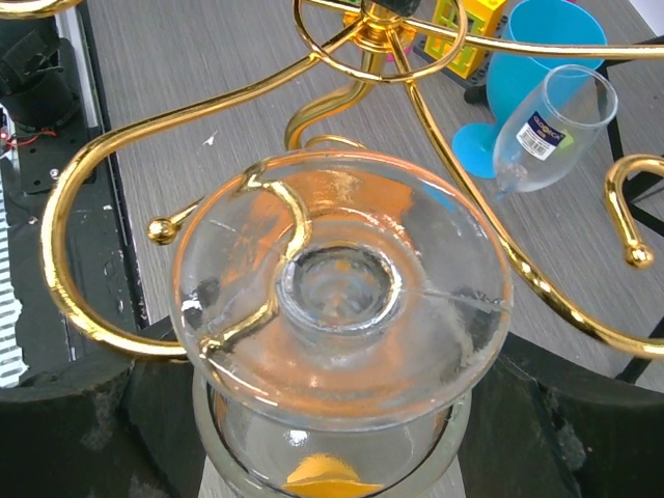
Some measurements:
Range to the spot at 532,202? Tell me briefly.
The distance between the lens and the spot at 532,202 is 49.0 cm.
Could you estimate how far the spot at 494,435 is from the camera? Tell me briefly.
The estimated depth of the spot at 494,435 from the camera is 9.7 cm.
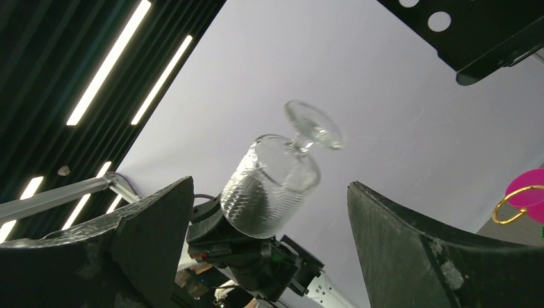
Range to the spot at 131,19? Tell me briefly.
The distance between the lens and the spot at 131,19 is 216.8 cm.
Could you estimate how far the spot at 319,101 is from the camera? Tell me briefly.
The estimated depth of the spot at 319,101 from the camera is 79.3 cm.
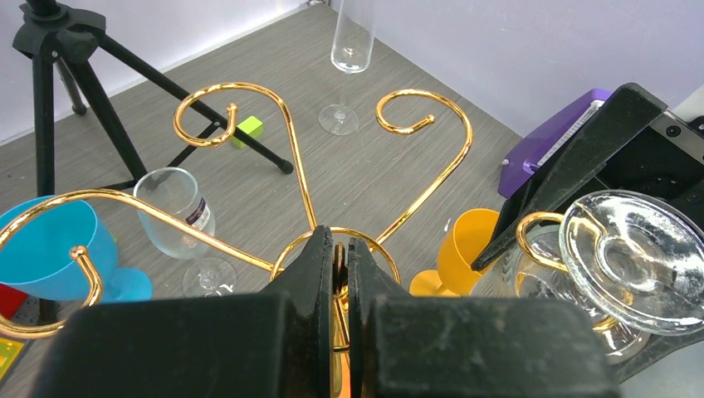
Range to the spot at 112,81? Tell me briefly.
The distance between the lens and the spot at 112,81 is 60.1 cm.
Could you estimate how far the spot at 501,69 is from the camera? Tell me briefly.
The estimated depth of the spot at 501,69 from the camera is 70.2 cm.
